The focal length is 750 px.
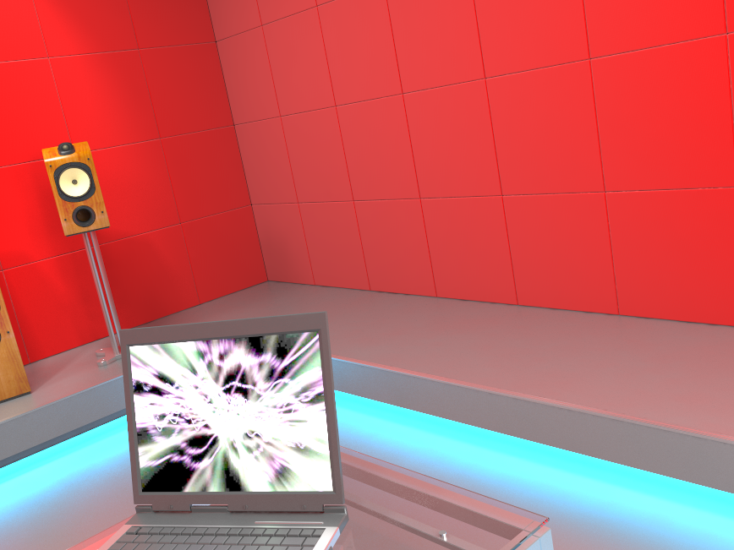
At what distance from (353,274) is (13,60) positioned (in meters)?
2.04

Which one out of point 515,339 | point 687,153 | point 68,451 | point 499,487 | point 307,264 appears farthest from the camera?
point 307,264

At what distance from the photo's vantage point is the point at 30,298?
390cm

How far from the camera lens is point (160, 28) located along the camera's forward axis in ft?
14.0

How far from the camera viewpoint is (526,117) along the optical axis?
3022mm

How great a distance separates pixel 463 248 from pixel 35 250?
220cm

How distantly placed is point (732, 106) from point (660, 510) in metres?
1.31

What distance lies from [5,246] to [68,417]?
3.52 ft

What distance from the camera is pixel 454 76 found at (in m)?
3.24

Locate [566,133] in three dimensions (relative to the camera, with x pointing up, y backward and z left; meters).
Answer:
(0.55, -2.91, -0.78)

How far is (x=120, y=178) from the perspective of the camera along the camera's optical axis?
4.17m

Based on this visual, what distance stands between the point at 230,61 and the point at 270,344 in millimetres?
3735

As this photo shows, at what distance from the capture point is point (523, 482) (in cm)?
236

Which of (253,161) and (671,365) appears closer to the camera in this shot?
(671,365)

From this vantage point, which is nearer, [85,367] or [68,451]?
[68,451]

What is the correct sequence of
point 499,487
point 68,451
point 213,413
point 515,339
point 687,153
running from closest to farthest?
point 213,413
point 499,487
point 687,153
point 515,339
point 68,451

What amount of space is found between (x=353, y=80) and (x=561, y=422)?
2.13 metres

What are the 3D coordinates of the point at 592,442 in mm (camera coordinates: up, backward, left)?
(-498, -2219, -671)

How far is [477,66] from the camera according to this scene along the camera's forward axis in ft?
10.3

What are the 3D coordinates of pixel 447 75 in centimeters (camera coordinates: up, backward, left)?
(87, -326, -35)

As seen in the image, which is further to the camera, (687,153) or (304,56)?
(304,56)

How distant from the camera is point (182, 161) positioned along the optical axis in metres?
4.41

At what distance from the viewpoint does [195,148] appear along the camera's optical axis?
4.46m
